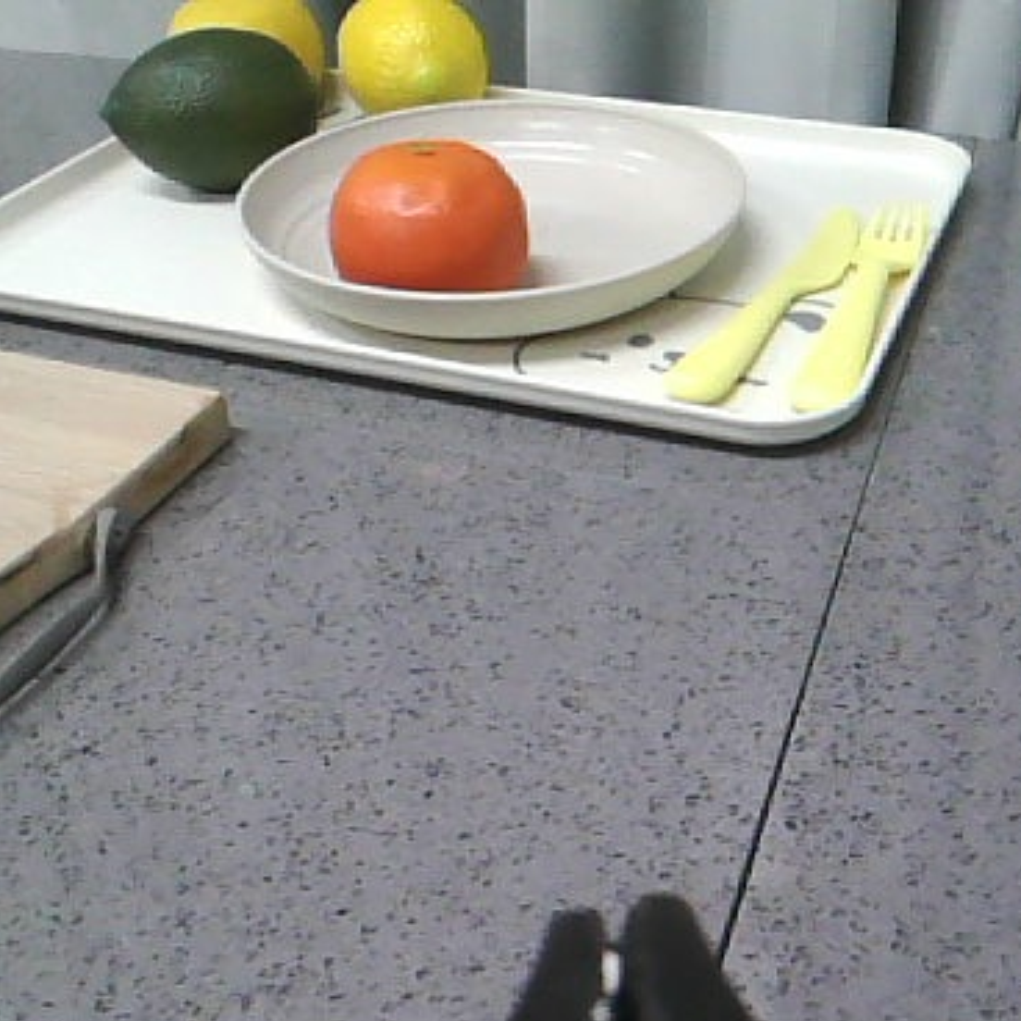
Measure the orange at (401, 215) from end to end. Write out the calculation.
Actual size ≈ 6.8 cm
Endpoints: (331, 215), (525, 215)
Size in the image = 525 − 331 = 194 px
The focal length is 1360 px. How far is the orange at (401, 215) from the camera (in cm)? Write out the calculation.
Distance from the camera = focal length × actual size / size in the image = 1360 × 6.8 / 194 = 47.7 cm
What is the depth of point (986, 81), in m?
0.658
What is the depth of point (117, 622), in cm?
37.9
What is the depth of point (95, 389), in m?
0.448
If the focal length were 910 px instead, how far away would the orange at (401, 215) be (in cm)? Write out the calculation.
Distance from the camera = focal length × actual size / size in the image = 910 × 6.8 / 194 = 31.9 cm
